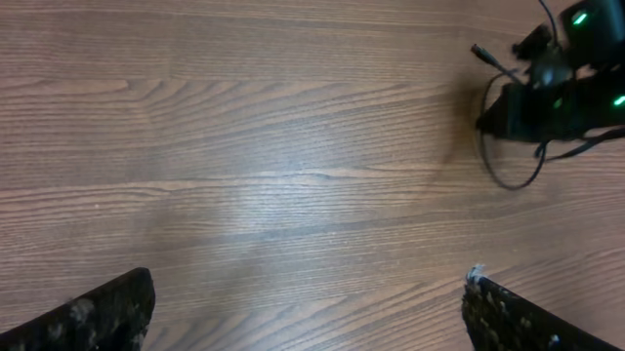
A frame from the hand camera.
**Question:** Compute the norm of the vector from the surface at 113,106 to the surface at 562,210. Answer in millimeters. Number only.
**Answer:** 661

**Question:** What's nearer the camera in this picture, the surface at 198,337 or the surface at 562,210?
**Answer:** surface at 198,337

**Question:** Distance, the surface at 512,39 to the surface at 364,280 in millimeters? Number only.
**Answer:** 476

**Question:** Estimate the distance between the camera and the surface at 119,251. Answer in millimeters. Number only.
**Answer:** 344

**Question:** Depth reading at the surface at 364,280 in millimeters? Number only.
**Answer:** 408

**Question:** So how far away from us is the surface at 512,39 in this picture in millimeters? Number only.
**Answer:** 536

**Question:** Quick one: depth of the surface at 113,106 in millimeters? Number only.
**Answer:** 365

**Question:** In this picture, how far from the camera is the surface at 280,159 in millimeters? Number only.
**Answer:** 404

